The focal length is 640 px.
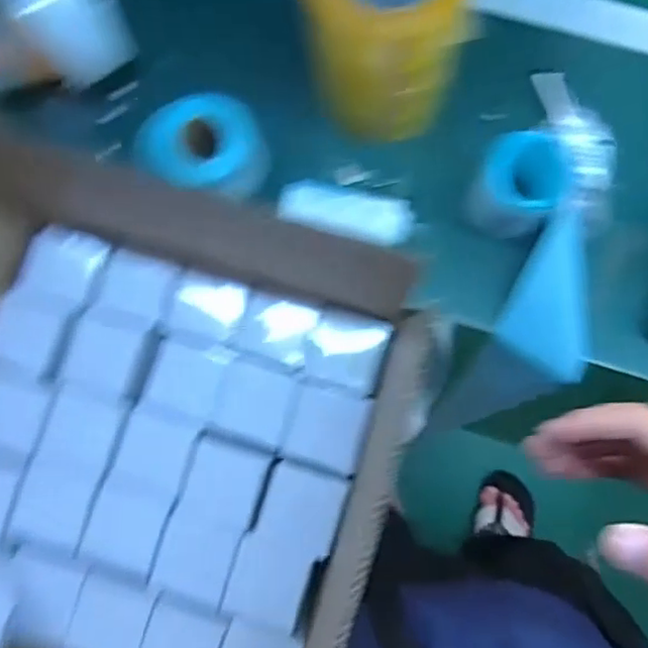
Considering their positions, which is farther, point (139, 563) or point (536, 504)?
point (536, 504)

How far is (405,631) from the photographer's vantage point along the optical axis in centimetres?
47.1

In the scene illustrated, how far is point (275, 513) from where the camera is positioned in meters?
0.601

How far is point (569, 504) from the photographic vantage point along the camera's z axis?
116.8 centimetres

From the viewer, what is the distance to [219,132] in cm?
53.9

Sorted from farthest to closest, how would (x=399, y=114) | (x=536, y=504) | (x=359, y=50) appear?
1. (x=536, y=504)
2. (x=399, y=114)
3. (x=359, y=50)

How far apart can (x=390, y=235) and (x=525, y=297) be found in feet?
0.432

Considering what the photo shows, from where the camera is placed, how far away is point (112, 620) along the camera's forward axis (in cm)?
59.0

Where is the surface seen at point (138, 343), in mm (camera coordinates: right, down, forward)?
(-180, 19, 623)

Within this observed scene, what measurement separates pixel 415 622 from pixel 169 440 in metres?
0.278

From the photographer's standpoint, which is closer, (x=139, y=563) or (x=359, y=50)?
(x=359, y=50)

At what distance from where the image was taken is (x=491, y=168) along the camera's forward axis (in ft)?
1.779

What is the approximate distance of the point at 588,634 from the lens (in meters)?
0.495

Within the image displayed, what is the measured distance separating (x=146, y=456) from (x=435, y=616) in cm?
29.9

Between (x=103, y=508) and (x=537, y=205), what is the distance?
1.554 feet

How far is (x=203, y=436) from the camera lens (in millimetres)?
614

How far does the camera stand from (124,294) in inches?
24.61

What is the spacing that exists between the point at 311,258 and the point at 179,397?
187 millimetres

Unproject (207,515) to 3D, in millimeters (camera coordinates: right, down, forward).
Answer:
(-110, 180, 605)

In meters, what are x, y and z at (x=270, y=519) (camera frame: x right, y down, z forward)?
(-0.050, 0.183, 0.600)

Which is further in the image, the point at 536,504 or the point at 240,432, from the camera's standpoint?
the point at 536,504

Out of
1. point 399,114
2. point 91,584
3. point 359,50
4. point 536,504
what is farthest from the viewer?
point 536,504

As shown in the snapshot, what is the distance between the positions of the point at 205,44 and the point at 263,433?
1.249 feet
